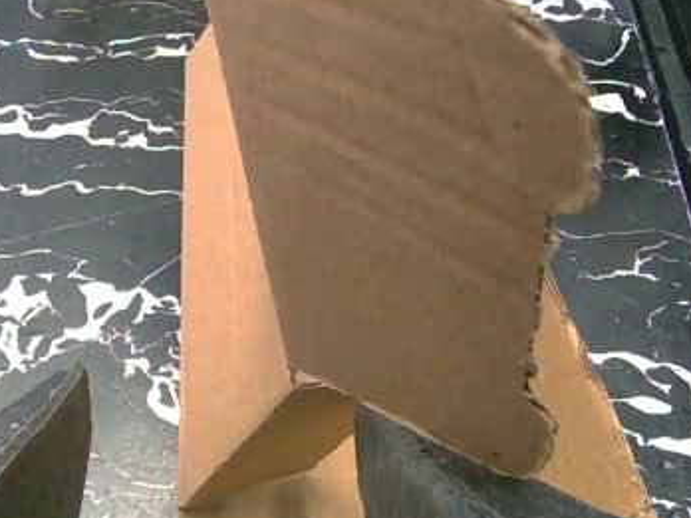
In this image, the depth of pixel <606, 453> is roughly 19 centimeters.
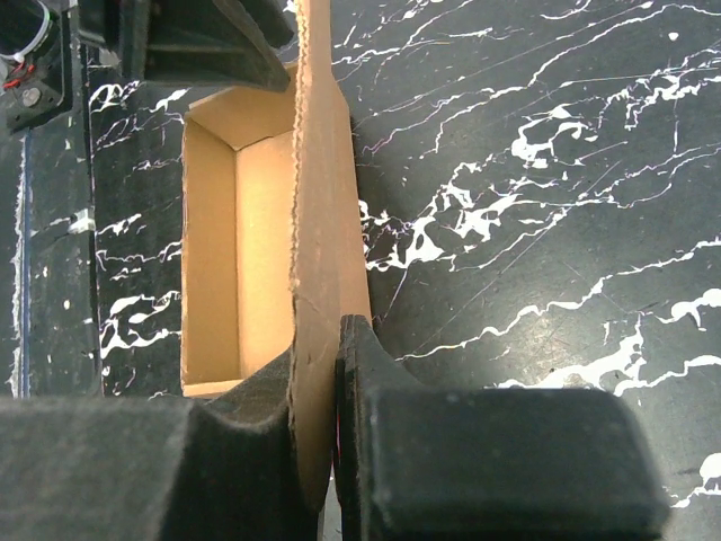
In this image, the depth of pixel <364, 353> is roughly 10 centimeters.
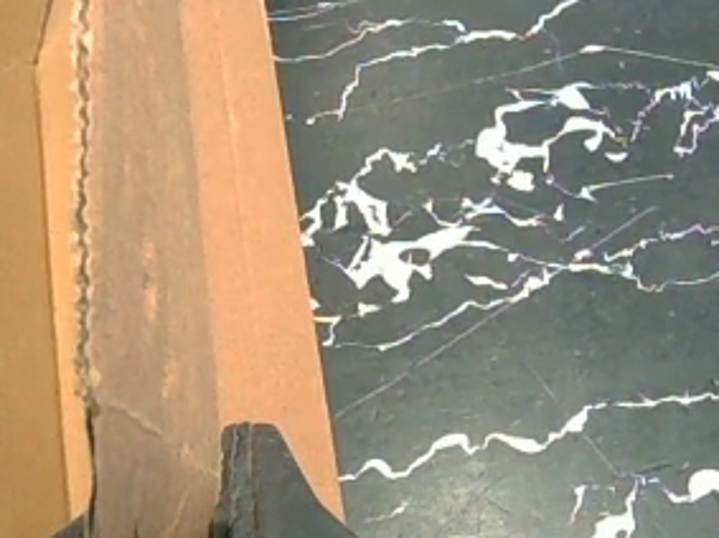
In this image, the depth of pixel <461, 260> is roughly 31 centimeters.
